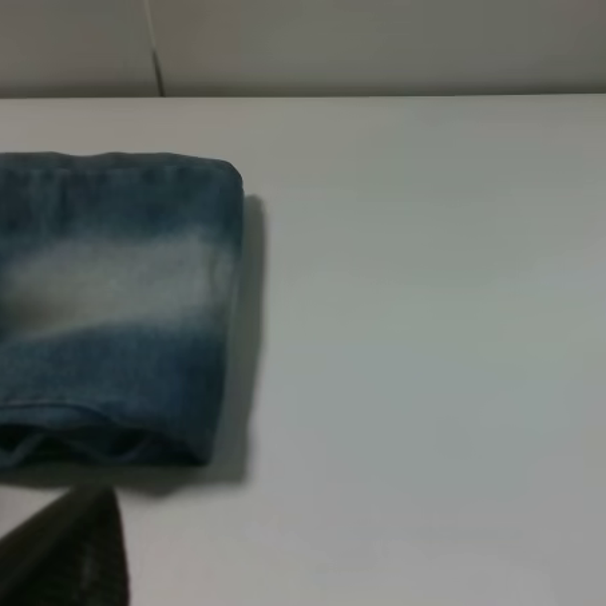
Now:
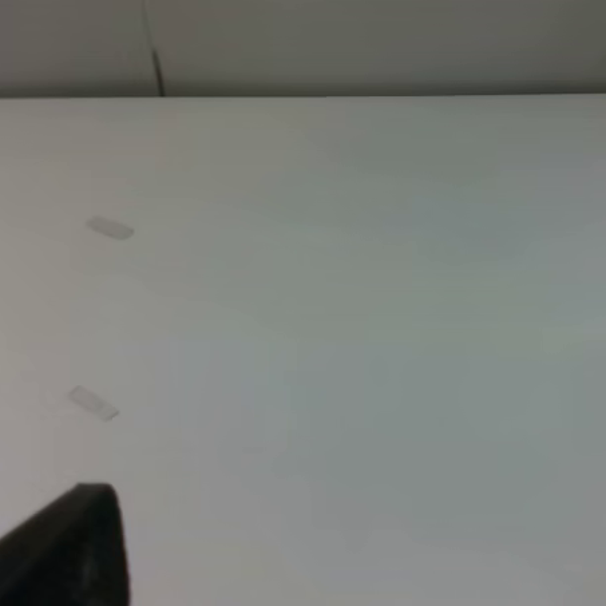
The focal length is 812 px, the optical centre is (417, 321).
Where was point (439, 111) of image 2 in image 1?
[439, 111]
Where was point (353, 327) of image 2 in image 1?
[354, 327]
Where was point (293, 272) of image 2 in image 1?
[293, 272]
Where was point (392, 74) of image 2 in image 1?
[392, 74]
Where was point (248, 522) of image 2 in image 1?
[248, 523]
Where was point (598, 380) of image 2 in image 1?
[598, 381]
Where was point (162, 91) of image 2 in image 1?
[162, 91]
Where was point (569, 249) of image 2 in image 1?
[569, 249]
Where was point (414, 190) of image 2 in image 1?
[414, 190]
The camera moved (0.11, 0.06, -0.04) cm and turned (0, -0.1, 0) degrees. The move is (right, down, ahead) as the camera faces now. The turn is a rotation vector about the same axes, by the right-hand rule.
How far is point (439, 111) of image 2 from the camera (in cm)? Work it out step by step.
In image 1: (439, 111)
Lens distortion: small
Corrected for the turn = (439, 111) rotated by (0, 0.1, 0) degrees = (440, 111)
Parallax in x = 440 - 439 = 1 px, too small to triangulate
Estimated depth ~ 66.4 cm
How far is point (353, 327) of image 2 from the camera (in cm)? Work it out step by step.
In image 1: (354, 327)
Lens distortion: small
Corrected for the turn = (354, 327) rotated by (0, 0.1, 0) degrees = (355, 327)
Parallax in x = 355 - 353 = 2 px, too small to triangulate
Estimated depth ~ 49.5 cm
